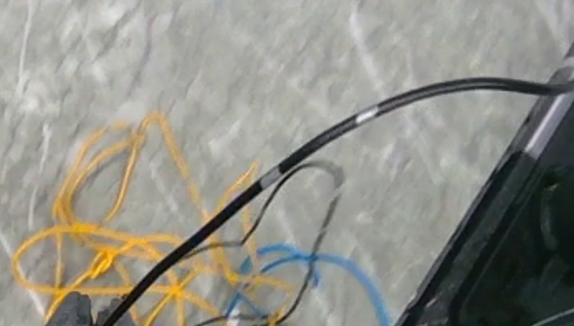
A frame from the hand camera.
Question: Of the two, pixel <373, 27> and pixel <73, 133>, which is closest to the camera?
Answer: pixel <73, 133>

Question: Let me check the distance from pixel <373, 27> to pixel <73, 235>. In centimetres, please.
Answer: 20.5

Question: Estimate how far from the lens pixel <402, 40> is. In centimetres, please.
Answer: 42.0

